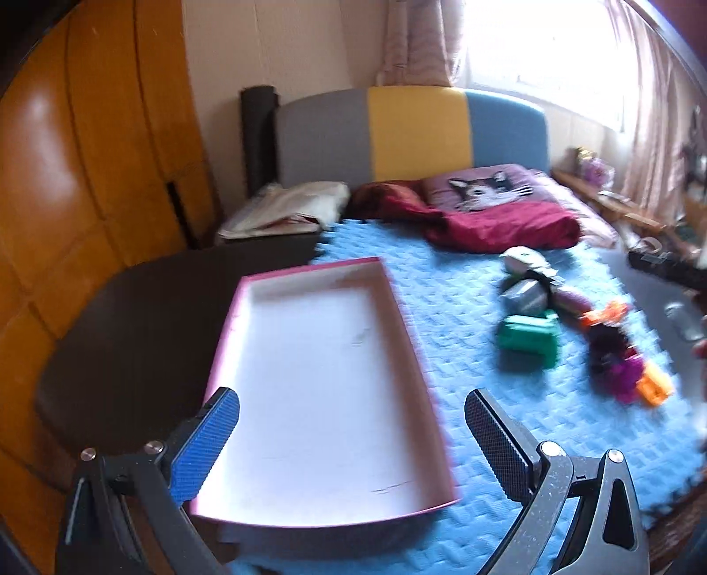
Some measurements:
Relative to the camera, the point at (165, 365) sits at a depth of 30.8 centimetres.
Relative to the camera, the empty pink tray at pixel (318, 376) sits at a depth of 25.5 centimetres.
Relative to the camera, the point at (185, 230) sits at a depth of 104.8 centimetres.
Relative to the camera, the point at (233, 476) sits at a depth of 18.0 centimetres.
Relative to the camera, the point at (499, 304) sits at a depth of 30.8 centimetres.
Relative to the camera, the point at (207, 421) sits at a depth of 7.9 centimetres.
